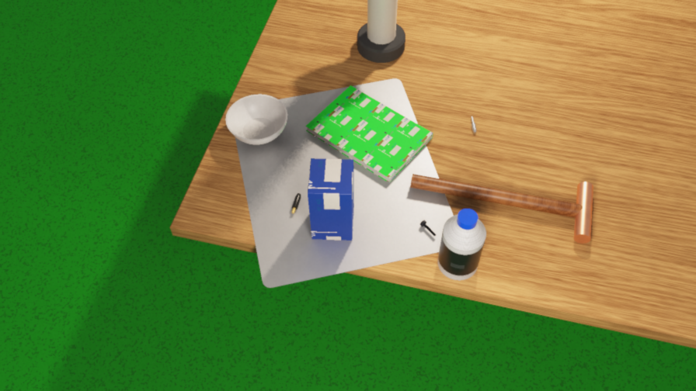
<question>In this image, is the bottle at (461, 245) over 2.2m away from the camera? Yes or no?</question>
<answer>No</answer>
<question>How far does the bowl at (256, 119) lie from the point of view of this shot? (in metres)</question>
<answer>1.36m</answer>
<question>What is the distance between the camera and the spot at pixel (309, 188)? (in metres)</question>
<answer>1.10m</answer>
